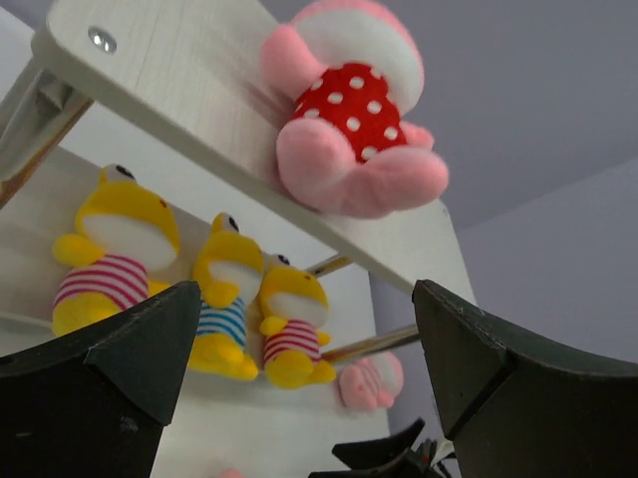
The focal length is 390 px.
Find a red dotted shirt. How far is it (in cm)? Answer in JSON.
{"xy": [349, 97], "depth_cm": 22.3}
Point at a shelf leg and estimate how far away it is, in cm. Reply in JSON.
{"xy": [41, 109], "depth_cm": 18.1}
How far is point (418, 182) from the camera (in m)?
0.213
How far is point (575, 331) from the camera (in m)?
0.758
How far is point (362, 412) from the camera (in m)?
0.809
